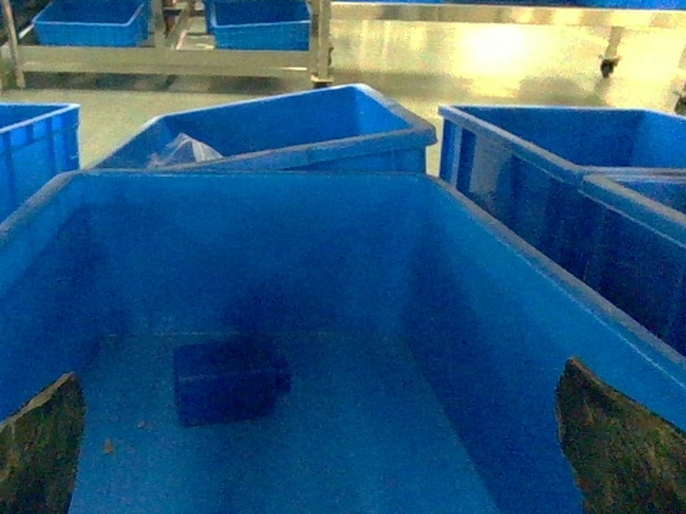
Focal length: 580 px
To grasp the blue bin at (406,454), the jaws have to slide right.
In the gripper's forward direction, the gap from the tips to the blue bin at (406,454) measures 0.202 m.
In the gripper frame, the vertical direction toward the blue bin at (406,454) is down.
